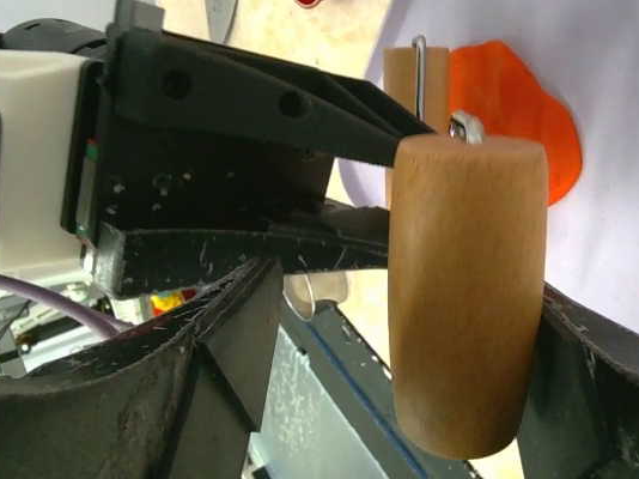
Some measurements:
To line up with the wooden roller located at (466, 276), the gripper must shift right.
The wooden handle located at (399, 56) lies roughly 80 mm from the fingertips.
